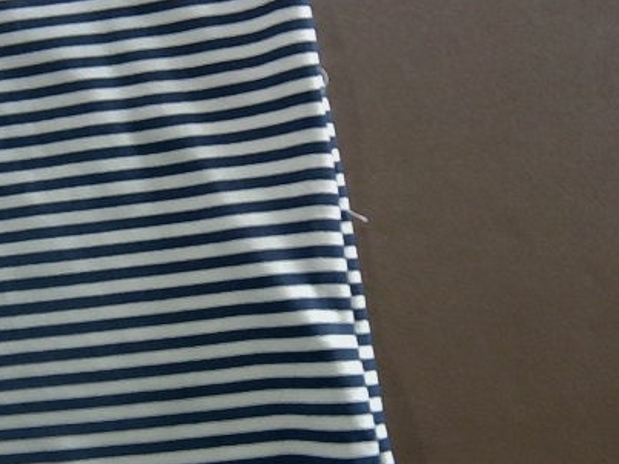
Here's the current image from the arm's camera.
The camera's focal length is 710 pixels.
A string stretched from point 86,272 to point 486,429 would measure 11 centimetres.
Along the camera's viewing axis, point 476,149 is 19 centimetres out.
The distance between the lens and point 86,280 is 18 centimetres.
